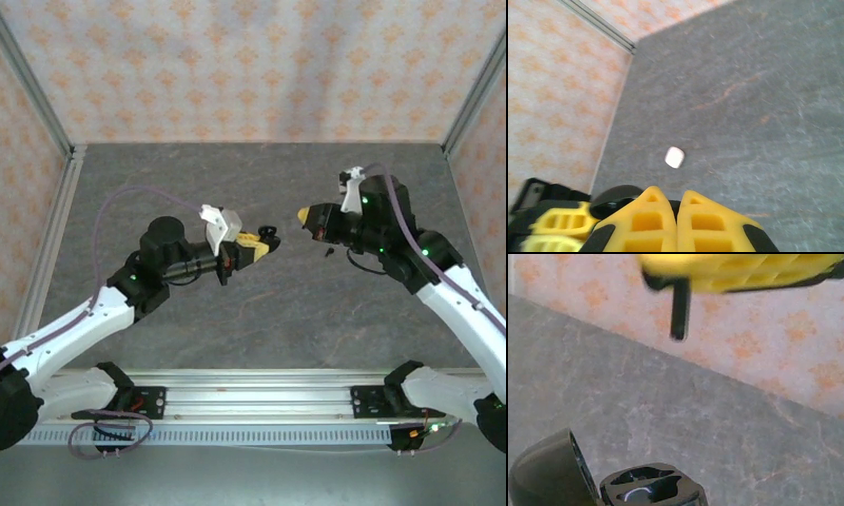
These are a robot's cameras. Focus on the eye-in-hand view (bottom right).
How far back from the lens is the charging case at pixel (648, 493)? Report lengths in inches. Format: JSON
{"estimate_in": 3.8}
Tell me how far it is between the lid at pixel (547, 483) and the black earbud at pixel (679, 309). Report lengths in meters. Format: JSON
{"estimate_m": 0.084}
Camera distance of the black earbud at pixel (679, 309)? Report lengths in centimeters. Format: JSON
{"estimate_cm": 14.9}
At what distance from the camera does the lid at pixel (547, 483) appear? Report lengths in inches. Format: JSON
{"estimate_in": 3.3}
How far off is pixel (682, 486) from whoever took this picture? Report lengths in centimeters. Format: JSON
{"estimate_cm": 9.7}
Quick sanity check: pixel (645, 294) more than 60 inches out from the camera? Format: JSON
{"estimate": false}
